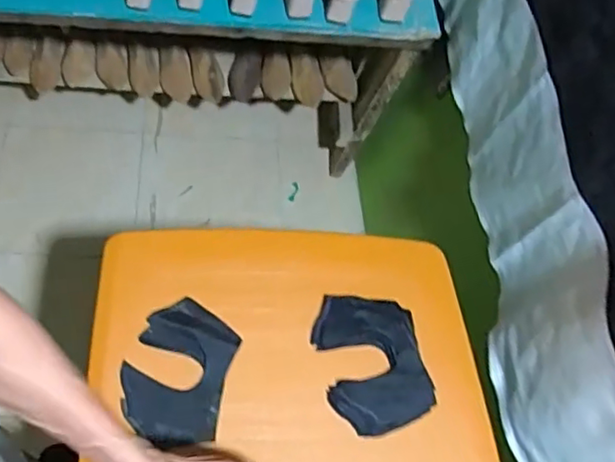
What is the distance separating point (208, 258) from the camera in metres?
0.759

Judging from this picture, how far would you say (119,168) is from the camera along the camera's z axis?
1.577 m

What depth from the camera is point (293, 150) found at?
172.1 cm

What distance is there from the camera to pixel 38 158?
148.9 centimetres

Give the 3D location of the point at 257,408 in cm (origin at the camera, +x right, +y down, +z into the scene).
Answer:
(-6.7, 21.5, 72.6)

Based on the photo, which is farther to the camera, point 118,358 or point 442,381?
point 442,381

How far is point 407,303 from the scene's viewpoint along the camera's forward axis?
31.86 inches

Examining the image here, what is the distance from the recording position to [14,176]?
1439mm

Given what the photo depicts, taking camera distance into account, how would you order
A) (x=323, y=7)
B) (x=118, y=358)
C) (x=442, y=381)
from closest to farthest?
1. (x=118, y=358)
2. (x=442, y=381)
3. (x=323, y=7)

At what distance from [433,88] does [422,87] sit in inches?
1.61

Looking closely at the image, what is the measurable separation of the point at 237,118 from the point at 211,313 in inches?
44.24

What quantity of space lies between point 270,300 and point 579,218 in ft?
1.323

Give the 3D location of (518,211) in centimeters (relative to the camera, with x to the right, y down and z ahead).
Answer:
(29.5, -3.3, 93.9)

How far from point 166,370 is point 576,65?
66.9 centimetres

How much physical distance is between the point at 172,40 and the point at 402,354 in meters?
1.108

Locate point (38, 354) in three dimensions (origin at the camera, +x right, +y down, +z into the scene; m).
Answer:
(-0.209, 0.096, 0.421)

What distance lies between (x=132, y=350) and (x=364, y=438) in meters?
0.295

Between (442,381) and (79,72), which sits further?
(79,72)

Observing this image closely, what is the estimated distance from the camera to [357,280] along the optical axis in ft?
2.639

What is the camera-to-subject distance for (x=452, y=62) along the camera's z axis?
1.229m

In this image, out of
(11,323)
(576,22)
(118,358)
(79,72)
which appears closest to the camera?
(11,323)

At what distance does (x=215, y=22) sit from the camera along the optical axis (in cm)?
113.3

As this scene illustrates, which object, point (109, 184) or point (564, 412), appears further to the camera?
point (109, 184)
